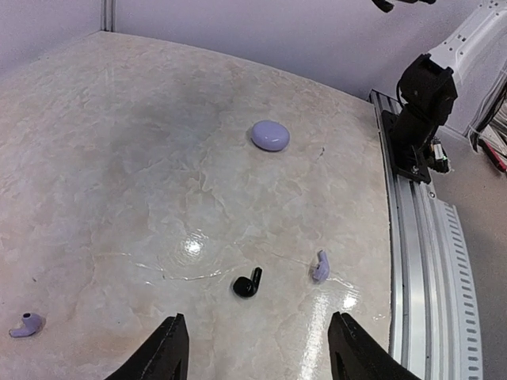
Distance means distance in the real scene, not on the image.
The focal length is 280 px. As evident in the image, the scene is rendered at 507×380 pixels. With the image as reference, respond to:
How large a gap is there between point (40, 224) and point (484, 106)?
0.849 meters

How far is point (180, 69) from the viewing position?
0.464 metres

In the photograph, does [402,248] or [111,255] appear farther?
[402,248]

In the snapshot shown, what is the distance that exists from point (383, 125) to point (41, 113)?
56.5cm

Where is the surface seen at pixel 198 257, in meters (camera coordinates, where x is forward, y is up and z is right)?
(0.227, -0.056, -0.046)

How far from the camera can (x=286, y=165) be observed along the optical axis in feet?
1.088

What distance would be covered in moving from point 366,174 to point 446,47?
0.237 m

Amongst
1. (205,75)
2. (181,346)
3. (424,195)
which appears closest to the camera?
(181,346)

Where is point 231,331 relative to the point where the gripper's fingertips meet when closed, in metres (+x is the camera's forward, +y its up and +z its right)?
(0.094, -0.053, -0.018)

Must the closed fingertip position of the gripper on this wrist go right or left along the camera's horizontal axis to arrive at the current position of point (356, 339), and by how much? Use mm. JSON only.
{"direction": "right", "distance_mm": 29}

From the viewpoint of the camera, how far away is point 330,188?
31.9 centimetres

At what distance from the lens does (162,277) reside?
0.206 meters

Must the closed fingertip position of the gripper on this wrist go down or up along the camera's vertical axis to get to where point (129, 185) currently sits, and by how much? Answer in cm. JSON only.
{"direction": "up", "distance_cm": 5.6}

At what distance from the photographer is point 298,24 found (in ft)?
1.756

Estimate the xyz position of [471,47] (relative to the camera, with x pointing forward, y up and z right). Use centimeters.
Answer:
(28.2, 20.6, 31.3)

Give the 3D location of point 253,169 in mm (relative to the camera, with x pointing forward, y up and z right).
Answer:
(315, 24, -2)

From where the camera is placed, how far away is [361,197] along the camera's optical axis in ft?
1.050

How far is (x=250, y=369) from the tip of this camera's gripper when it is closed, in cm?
10.8

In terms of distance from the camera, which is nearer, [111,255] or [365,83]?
[111,255]

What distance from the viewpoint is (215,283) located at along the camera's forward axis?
0.213m

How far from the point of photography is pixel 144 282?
20.0 centimetres

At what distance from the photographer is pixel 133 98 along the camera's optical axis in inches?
14.59

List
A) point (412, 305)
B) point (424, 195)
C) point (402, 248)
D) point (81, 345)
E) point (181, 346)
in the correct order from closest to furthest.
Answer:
1. point (181, 346)
2. point (81, 345)
3. point (412, 305)
4. point (402, 248)
5. point (424, 195)

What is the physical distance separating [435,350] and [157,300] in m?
0.253

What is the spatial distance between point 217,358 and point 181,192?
159 mm

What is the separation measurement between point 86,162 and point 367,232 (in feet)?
1.036

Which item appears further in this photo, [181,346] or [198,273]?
[198,273]
